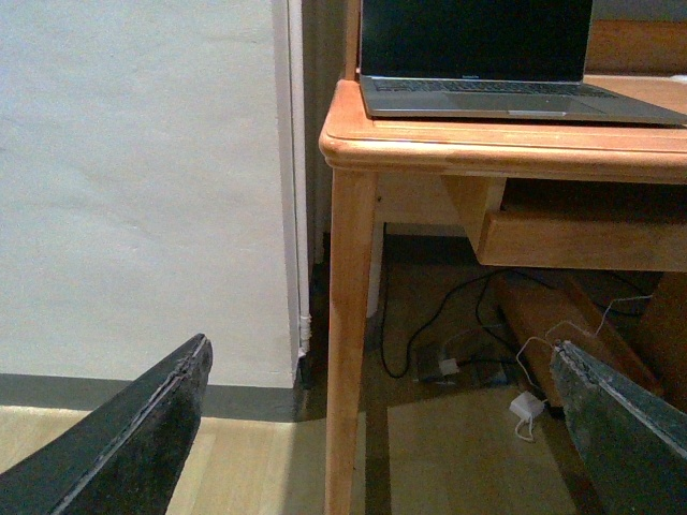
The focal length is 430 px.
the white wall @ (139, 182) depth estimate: 68.0 cm
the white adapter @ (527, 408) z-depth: 101.8 cm
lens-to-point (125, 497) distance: 6.8 cm
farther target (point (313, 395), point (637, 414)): point (313, 395)
